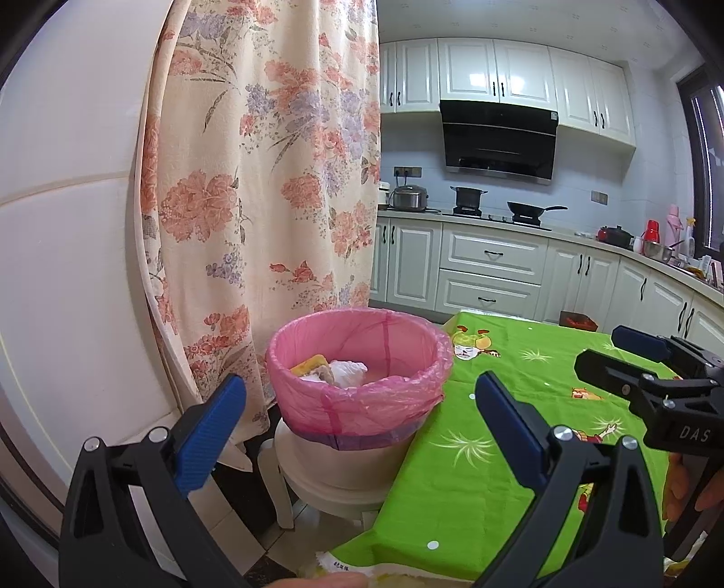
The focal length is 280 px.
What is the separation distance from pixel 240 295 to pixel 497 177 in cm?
228.1

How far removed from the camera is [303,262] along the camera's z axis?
522 millimetres

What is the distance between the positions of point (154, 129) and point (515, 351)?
0.668m

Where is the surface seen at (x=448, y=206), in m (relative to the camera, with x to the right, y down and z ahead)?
(0.749, -0.783, 2.218)

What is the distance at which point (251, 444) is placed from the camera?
46.1 cm

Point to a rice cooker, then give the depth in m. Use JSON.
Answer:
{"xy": [408, 198], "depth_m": 2.045}

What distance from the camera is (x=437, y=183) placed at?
7.233 feet

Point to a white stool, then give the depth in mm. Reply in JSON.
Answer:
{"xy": [331, 489], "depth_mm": 349}

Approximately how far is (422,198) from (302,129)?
1822 mm

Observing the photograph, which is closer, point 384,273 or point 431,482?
point 431,482

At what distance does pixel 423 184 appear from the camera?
226.2 cm

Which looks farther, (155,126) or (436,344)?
(436,344)

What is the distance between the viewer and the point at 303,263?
1.713 ft

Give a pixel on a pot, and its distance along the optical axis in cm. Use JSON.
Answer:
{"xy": [469, 196], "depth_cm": 185.4}

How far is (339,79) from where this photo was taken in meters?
0.515

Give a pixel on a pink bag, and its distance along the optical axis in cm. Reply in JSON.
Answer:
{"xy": [362, 407], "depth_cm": 26.2}

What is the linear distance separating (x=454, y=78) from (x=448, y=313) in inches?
72.24

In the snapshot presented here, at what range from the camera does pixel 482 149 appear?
1.803 meters

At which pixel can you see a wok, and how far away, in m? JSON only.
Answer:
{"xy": [532, 209], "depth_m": 1.657}

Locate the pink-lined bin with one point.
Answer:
(358, 385)

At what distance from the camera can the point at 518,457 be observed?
70 mm

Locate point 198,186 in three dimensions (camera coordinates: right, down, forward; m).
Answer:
(-0.208, -0.143, 0.293)

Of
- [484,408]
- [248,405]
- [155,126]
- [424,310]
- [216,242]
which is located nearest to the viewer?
[484,408]
